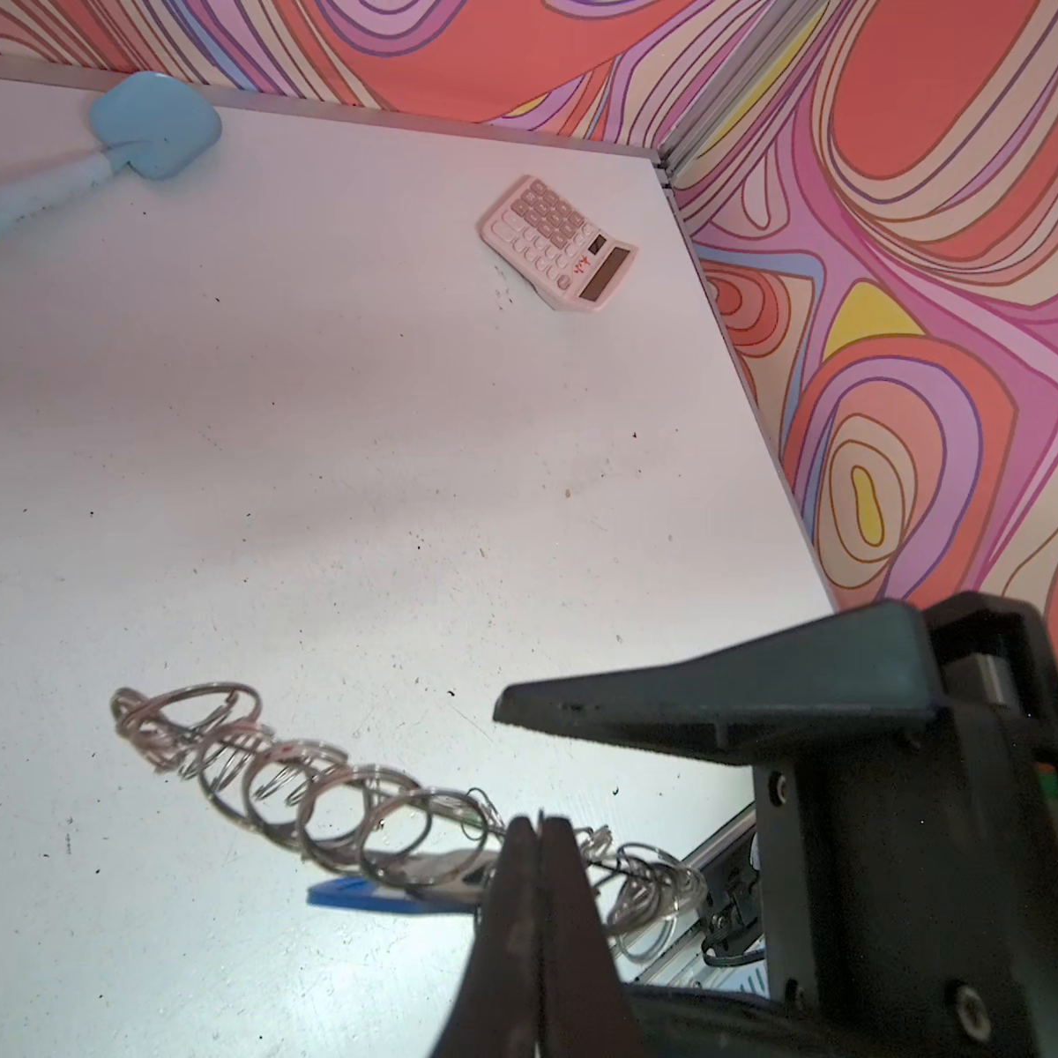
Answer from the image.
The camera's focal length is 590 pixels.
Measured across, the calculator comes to 14.9 centimeters.
